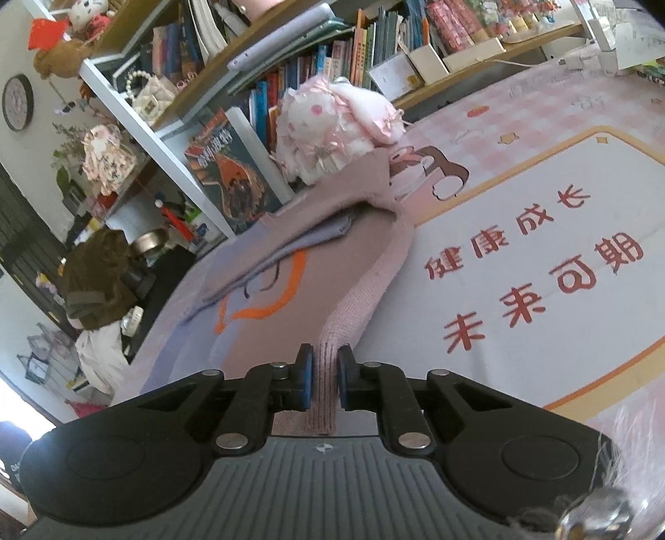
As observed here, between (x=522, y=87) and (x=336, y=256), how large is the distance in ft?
1.28

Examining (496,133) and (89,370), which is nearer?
(496,133)

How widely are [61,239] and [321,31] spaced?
163.8 centimetres

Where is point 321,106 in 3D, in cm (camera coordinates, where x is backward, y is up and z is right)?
(-43.6, 26.9, -0.2)

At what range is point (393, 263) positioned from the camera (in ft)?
0.68

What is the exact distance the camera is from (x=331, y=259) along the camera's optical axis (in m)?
0.30

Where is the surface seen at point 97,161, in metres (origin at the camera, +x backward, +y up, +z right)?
(-0.597, 0.295, -0.572)

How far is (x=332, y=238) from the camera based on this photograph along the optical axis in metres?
0.32

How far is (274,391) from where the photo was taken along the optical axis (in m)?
0.08

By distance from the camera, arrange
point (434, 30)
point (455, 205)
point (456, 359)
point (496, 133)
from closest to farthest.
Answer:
point (456, 359) → point (455, 205) → point (496, 133) → point (434, 30)

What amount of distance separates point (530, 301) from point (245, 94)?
66.5 cm

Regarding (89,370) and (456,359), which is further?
(89,370)

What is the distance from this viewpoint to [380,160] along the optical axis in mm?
387

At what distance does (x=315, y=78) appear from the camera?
0.44 metres

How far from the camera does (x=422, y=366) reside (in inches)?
6.31

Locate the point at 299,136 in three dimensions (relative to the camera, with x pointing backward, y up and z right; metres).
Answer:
(-0.484, 0.238, -0.039)

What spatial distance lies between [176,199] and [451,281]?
100.3 centimetres

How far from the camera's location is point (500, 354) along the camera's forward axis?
13.3 centimetres

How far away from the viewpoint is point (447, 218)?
0.782 feet

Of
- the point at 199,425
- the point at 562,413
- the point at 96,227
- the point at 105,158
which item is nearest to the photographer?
the point at 199,425

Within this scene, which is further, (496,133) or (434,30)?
(434,30)

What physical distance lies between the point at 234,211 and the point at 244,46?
0.35m

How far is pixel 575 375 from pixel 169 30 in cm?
81.9
